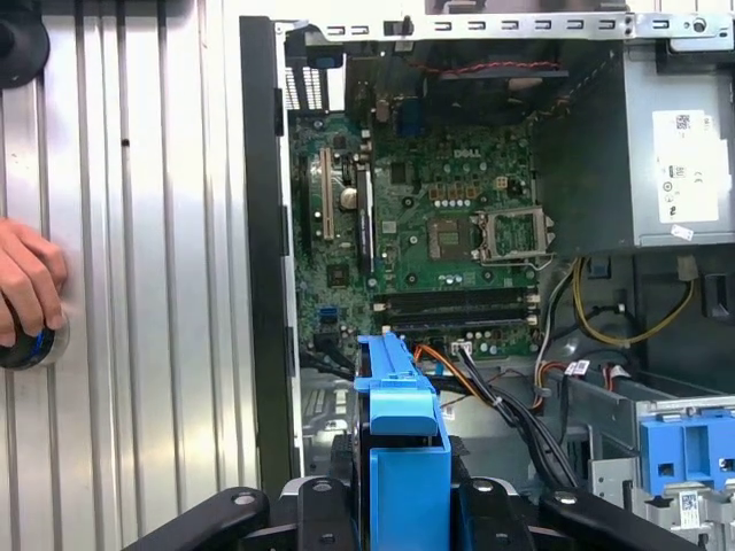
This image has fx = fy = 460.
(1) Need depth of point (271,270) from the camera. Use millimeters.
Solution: Point (271,270) sits about 280 mm away.
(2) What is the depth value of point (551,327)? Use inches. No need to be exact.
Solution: The camera is 18 in from point (551,327).
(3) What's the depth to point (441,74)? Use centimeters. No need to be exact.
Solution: Depth: 31 cm.
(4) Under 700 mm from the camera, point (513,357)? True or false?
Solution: true
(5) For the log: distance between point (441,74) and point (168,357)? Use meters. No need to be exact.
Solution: It's about 0.36 m.
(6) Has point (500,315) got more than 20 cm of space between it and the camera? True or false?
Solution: true
